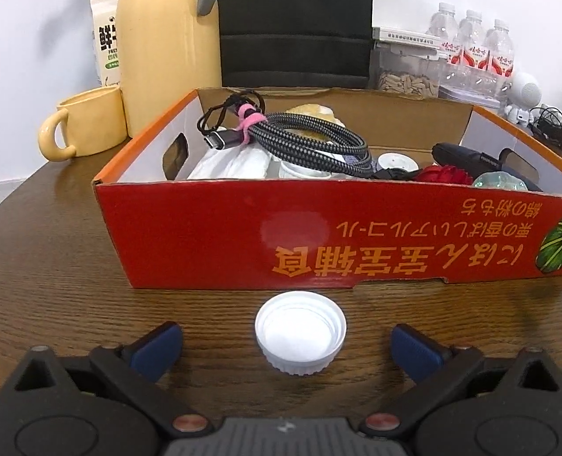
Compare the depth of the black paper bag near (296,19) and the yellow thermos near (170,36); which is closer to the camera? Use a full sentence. Depth-wise, of the black paper bag near (296,19) and the yellow thermos near (170,36), the nearer is the yellow thermos.
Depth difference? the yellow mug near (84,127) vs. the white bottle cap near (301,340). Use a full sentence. The depth of the yellow mug near (84,127) exceeds that of the white bottle cap near (301,340) by 21.8 centimeters.
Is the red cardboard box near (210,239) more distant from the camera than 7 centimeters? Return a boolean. True
